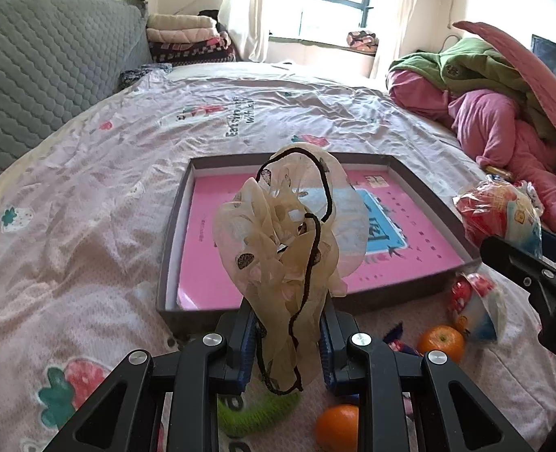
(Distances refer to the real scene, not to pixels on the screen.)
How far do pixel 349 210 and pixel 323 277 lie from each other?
37 mm

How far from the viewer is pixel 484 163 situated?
47.7cm

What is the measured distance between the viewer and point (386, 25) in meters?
2.015

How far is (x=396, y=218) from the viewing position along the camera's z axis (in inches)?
10.97

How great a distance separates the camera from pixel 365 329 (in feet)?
0.573

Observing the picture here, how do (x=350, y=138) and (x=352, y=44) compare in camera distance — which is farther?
(x=352, y=44)

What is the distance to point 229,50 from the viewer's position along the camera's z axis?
1.614 m

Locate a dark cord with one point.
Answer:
(317, 239)

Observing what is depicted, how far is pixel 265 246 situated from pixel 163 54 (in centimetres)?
190.9

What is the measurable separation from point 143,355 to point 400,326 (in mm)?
171

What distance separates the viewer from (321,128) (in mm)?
494

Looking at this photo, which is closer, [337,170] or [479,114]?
[337,170]

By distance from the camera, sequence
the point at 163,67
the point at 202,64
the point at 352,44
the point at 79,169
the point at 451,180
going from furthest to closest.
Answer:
1. the point at 352,44
2. the point at 202,64
3. the point at 163,67
4. the point at 451,180
5. the point at 79,169

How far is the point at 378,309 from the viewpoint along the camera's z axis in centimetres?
18.8

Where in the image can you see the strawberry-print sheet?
[91, 200]

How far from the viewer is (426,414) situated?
4.8 centimetres

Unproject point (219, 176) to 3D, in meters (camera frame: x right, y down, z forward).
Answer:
(-0.079, -0.066, 0.325)

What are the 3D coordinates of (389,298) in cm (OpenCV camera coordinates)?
(8.9, 5.9, 18.1)

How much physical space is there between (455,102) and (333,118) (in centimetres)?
50.6
